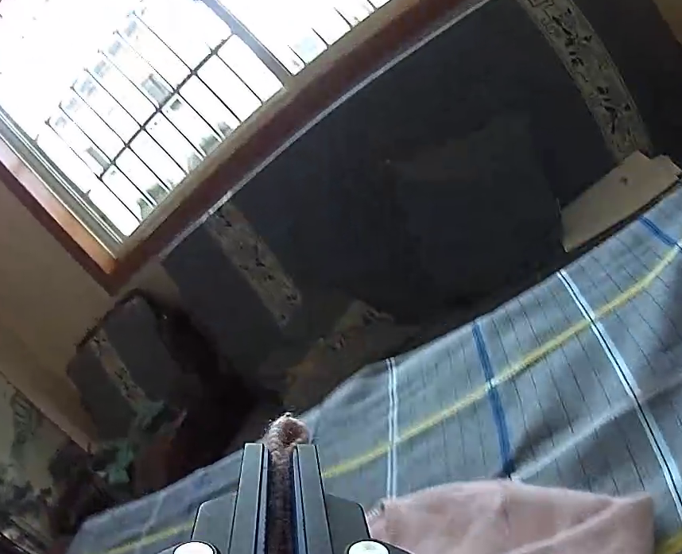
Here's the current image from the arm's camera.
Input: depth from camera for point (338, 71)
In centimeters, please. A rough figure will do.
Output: 129 cm
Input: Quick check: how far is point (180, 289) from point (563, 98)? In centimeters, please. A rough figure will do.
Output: 121 cm
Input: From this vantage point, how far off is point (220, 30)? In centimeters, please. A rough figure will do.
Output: 146 cm
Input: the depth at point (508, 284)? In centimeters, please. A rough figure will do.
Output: 108 cm
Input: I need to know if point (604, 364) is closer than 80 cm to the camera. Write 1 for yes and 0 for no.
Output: 1
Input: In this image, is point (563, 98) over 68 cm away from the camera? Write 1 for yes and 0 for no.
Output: 1
